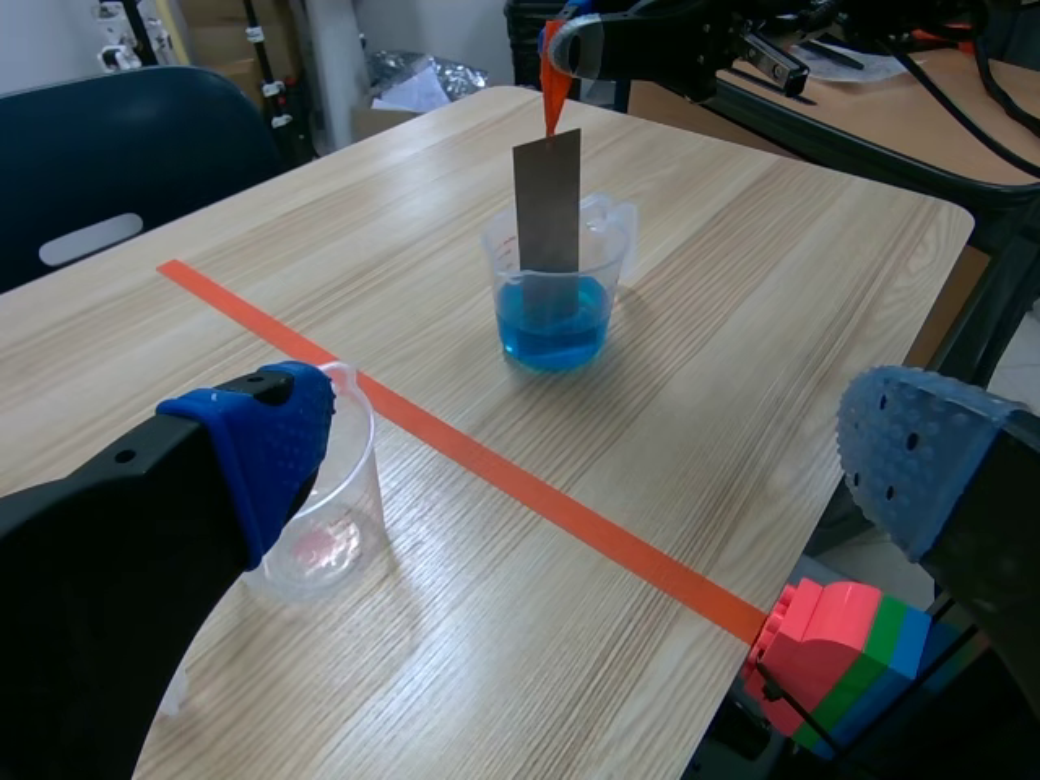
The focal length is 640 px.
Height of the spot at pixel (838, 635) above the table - 51 millimeters
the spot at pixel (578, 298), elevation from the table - 65 millimeters
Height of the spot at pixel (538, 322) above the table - 46 millimeters
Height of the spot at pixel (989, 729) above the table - 59 millimeters
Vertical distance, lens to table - 295 millimeters
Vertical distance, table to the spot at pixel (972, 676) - 78 millimeters
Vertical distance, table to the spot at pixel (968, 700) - 66 millimeters
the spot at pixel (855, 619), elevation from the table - 52 millimeters
